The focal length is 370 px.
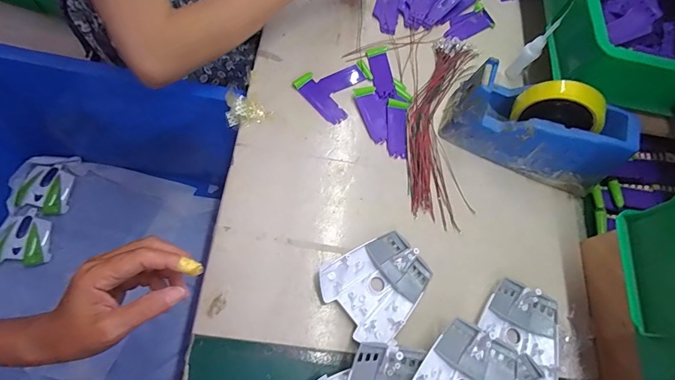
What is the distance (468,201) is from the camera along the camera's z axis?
45.6 cm

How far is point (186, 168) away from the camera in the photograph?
0.794 m

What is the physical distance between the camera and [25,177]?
2.423 feet

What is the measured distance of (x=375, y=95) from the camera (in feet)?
1.589

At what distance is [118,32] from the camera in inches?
15.25

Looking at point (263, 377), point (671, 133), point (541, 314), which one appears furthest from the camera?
point (671, 133)

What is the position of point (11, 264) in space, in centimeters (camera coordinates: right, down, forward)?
(-61.1, 13.9, 69.3)

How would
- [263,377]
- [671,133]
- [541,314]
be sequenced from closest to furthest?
[263,377], [541,314], [671,133]

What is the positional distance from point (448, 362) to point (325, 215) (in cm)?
19.2

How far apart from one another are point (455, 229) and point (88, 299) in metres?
0.370

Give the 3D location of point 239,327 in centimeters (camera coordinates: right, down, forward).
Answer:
(-9.9, 13.8, 37.1)

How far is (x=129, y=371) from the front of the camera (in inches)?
26.52

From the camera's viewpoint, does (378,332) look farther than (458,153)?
No

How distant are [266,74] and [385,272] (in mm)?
294

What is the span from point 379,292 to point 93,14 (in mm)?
538

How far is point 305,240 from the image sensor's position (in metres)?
0.411

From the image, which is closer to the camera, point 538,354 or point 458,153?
point 538,354

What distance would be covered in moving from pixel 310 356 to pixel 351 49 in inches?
15.44

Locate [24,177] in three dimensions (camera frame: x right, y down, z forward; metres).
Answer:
(-0.625, -0.025, 0.738)

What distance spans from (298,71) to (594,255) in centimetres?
43.2

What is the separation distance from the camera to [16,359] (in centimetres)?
29.4

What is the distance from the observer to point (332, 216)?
16.55 inches

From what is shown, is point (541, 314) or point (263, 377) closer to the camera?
point (263, 377)
